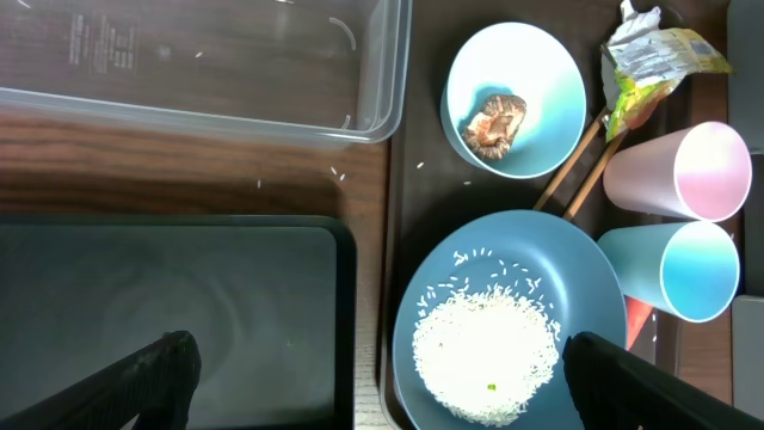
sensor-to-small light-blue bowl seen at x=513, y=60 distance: 0.33 m
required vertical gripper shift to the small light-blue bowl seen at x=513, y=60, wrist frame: up: 0.05 m
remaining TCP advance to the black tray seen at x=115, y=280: 0.16 m
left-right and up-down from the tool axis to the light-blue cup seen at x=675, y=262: right: 0.25 m, then down: 0.11 m
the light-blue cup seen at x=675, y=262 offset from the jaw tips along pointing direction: 0.21 m
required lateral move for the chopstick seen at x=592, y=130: right
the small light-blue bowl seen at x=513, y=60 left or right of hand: right
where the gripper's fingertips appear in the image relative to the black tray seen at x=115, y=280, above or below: below
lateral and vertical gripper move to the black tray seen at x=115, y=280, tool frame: left: 0.19 m, then down: 0.09 m
